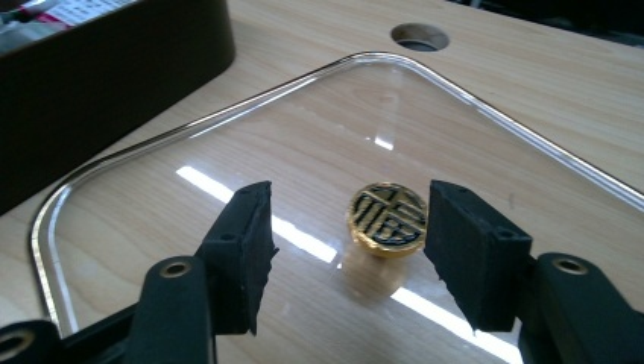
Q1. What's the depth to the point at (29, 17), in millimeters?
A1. 188

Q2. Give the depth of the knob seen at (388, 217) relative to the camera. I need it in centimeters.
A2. 13.4

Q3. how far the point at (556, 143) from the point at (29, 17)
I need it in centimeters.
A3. 32.0

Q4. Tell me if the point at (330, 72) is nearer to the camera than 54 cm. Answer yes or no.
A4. yes

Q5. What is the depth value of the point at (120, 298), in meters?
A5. 0.136

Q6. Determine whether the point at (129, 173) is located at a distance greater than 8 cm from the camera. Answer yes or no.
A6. yes

